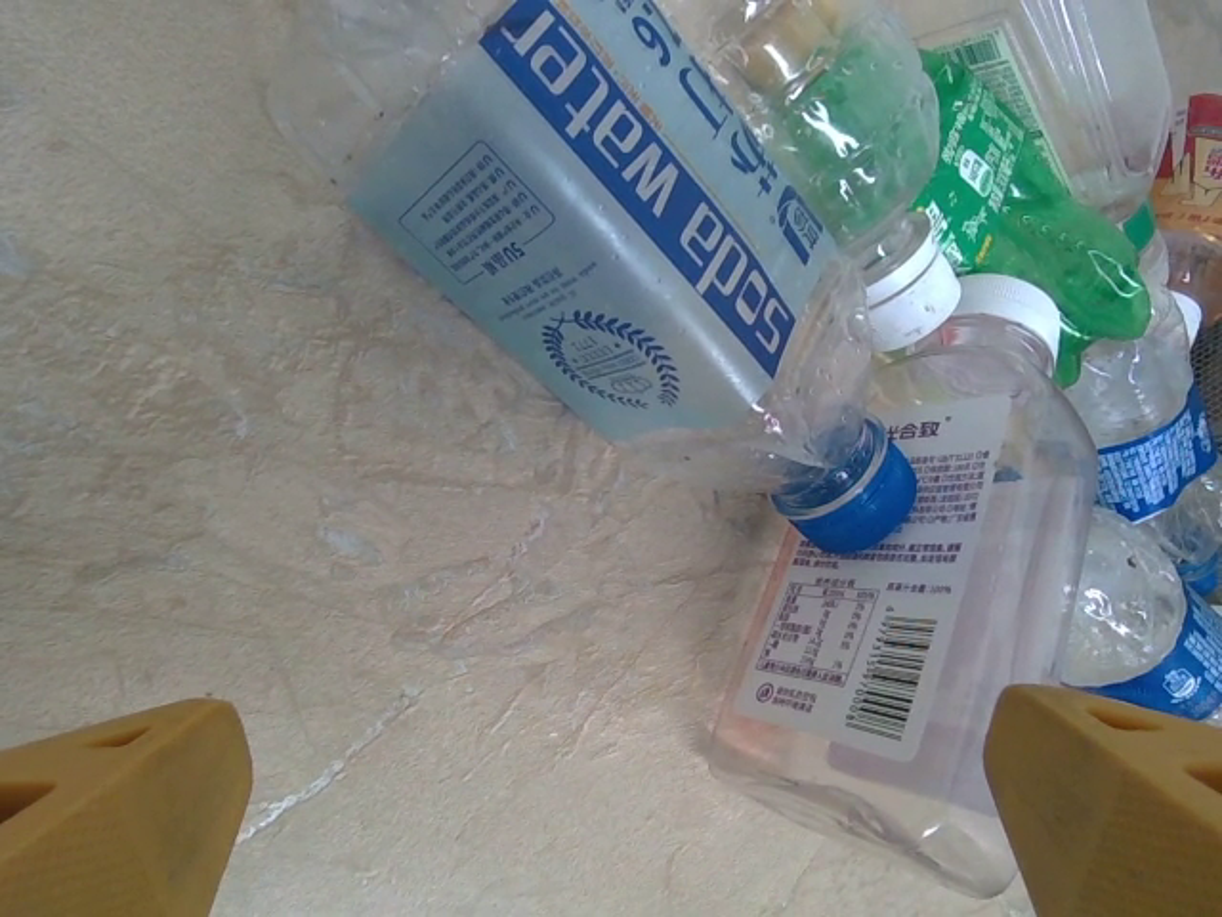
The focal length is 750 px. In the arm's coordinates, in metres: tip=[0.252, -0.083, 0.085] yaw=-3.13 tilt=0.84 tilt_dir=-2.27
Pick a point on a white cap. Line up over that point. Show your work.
White cap: pixel (1011, 310)
Spot straight below the gripper: (404, 663)
Gap right in the picture: about 0.148 m
Gap up in the picture: about 0.089 m
Picture right, in the arm's axes = (cos(yaw), sin(yaw)) = (cos(-3.13), sin(-3.13)) = (-1.000, -0.012)
Picture up, in the arm's axes = (-sin(yaw), cos(yaw)) = (0.012, -1.000)
Move = gap right * picture right + gap up * picture up = 0.148 * (-1.000, -0.012) + 0.089 * (0.012, -1.000) = (-0.147, -0.091) m
Target = tip + move = (0.252, -0.083) + (-0.147, -0.091) = (0.105, -0.174) m
Distance to move = sqrt((-0.147)^2 + (-0.091)^2) = 0.173 m
Lined up before the move (within 0.02 m)? 0.173 >= 0.02, so no
